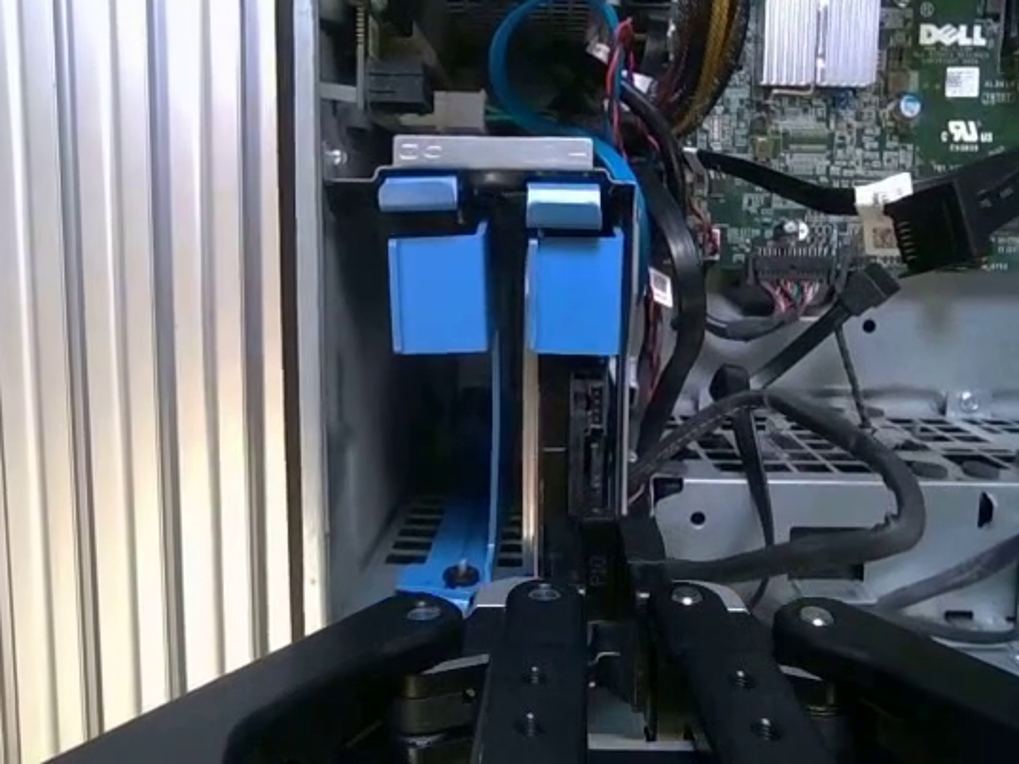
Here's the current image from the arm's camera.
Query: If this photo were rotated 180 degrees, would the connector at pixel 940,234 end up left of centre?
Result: yes
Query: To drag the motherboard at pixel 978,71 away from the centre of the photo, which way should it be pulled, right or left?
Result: right
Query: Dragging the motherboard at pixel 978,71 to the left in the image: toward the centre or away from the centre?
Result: toward the centre
